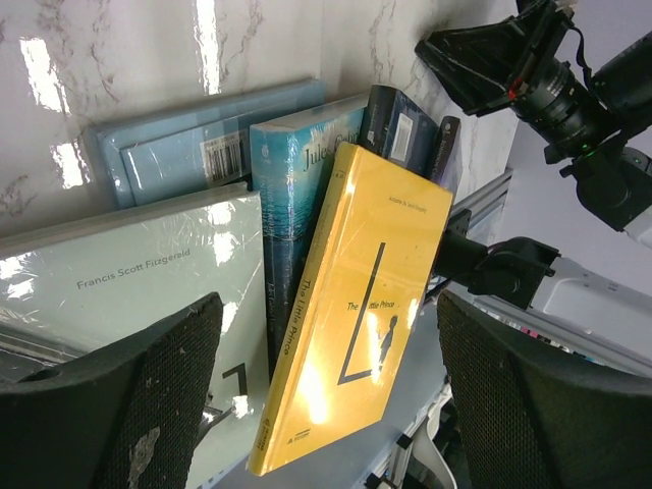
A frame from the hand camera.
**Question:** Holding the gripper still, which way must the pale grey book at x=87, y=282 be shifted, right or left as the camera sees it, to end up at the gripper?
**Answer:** Right.

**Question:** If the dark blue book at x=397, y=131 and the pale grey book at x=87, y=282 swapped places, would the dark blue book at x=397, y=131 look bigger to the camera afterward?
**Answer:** Yes.

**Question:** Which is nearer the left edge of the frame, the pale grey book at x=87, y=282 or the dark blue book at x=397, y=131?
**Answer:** The pale grey book.

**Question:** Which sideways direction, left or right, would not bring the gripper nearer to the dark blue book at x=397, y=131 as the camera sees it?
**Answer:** Left.

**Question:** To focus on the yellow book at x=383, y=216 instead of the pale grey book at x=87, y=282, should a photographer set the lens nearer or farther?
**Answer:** Farther.

